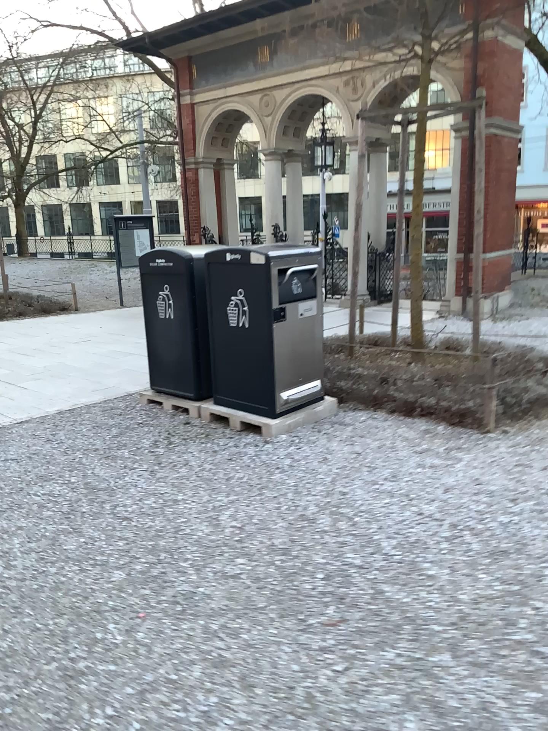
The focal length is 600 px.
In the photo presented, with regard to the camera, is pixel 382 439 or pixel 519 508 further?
pixel 382 439

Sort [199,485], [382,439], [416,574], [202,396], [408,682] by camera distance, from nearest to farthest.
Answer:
[408,682]
[416,574]
[199,485]
[382,439]
[202,396]

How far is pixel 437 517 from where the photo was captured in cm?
316

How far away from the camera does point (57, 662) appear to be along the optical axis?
2.18 metres

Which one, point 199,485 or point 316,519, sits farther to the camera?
point 199,485

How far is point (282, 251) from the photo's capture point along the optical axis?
438cm

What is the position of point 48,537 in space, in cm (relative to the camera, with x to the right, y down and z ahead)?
(-114, 91, 306)

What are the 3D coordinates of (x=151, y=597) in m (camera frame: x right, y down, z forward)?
(-0.51, 1.01, 2.56)

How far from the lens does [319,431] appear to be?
4.50 m

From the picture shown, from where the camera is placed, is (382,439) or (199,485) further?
(382,439)

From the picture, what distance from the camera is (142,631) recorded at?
7.66 feet

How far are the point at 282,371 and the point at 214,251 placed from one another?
1081 millimetres

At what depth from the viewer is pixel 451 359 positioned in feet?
16.0

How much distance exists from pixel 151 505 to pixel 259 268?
70.9 inches

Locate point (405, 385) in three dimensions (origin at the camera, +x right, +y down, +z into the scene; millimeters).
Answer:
(1048, 222, 4781)

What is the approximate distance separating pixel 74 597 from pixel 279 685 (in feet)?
3.36

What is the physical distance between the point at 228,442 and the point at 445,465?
4.96 feet

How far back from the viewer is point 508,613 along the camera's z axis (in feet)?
7.70

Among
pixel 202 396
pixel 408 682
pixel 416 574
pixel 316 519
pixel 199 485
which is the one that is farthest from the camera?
pixel 202 396

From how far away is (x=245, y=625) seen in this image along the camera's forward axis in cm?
235

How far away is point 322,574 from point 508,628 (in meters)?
0.78

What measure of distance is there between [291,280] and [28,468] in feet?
7.24

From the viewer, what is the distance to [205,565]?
2785 millimetres
